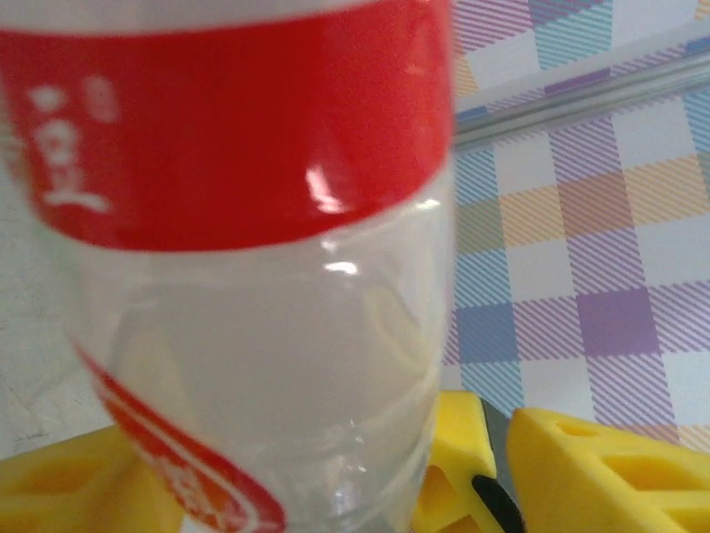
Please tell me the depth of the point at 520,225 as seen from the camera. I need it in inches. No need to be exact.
The point at 520,225 sits about 27 inches away.

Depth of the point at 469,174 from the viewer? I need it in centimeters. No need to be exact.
The point at 469,174 sits about 74 centimeters away.

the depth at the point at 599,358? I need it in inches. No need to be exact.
Roughly 23 inches.

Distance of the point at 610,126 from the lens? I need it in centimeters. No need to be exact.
Its depth is about 65 centimeters.

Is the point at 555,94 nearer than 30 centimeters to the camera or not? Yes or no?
No

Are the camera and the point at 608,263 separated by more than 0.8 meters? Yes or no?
No

